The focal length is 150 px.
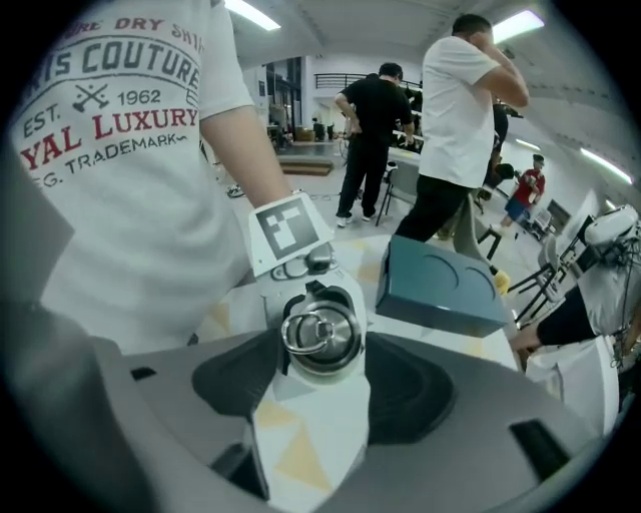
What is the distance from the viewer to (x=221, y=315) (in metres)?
0.24

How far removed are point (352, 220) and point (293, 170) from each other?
2.00m

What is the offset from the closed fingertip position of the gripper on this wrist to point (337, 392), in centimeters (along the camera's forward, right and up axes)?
(6.1, 2.6, -13.6)

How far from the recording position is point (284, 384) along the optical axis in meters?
0.17

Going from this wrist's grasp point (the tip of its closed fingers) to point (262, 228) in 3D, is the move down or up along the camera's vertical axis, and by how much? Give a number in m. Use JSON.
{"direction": "up", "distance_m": 0.082}

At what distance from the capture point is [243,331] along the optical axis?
0.23 metres

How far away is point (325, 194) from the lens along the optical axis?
2.33 m

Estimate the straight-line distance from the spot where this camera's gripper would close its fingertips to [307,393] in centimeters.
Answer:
15.1

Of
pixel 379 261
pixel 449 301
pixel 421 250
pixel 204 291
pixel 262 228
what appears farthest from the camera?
pixel 379 261

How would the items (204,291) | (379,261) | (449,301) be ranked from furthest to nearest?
(379,261)
(204,291)
(449,301)

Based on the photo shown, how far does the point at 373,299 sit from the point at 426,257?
0.13m

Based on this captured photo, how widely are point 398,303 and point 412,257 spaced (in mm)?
96

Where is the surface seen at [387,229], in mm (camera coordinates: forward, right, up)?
(1759, 784, 332)

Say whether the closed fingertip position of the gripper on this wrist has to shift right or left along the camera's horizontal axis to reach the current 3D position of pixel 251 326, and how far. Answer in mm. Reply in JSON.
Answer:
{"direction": "left", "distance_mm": 118}

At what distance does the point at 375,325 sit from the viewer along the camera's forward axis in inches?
9.43

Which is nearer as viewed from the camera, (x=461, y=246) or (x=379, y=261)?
(x=379, y=261)

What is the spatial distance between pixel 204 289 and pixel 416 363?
30.6 centimetres

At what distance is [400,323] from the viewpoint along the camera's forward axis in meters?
0.24

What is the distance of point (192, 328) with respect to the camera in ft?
0.69

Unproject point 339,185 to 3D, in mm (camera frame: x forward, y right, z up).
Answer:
(2581, 281, 1295)

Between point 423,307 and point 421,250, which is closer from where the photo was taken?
point 423,307

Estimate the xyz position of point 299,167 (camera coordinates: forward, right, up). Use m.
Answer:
(2.970, -0.513, 1.937)

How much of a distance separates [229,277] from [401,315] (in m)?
0.33

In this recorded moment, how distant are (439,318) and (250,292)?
1.125 ft

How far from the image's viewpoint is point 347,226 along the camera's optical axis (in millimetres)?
1783

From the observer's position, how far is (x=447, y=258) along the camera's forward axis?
9.87 inches

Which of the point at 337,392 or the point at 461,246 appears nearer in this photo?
the point at 337,392
